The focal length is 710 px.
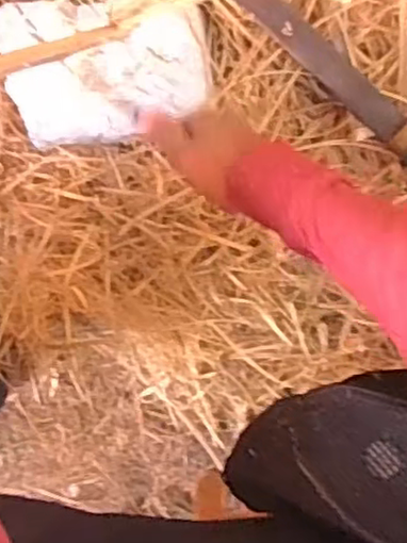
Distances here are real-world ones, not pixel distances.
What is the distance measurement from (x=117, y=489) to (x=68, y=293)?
0.247 m

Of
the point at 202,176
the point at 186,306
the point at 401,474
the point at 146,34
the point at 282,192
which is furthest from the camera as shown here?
the point at 186,306

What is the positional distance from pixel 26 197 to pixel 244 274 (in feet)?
0.781

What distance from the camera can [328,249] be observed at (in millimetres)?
449

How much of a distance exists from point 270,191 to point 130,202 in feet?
0.806

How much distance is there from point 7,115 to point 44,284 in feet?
0.629

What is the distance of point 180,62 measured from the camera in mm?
651

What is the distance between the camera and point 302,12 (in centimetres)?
65.0

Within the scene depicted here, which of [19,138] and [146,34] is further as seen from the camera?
[19,138]

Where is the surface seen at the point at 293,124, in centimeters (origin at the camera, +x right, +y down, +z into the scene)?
(8.6, -14.4, 69.8)

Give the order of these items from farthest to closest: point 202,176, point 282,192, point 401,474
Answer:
point 202,176, point 282,192, point 401,474

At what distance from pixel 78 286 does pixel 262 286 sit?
0.188m

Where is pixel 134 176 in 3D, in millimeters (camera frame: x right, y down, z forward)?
(-69, -95, 699)

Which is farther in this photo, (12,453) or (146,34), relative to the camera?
(12,453)

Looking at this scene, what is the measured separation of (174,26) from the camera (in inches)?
25.43

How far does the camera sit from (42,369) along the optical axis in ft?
2.501

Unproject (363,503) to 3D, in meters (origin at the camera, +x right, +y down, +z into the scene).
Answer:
(0.092, 0.135, 0.425)

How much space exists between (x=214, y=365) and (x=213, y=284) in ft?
0.268

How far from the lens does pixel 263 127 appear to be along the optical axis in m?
0.674

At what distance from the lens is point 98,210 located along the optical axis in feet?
2.256

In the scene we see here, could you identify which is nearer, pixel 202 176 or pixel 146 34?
pixel 202 176

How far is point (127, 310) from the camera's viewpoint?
2.282ft

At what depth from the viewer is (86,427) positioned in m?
0.766
